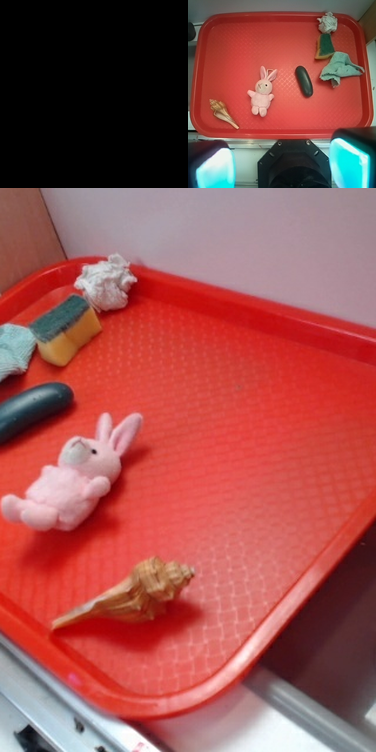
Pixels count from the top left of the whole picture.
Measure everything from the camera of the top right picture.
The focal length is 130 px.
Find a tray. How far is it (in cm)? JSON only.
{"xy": [234, 43], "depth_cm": 30.8}
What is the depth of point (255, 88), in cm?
29.6
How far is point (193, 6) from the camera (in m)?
0.277
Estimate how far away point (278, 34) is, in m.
0.313
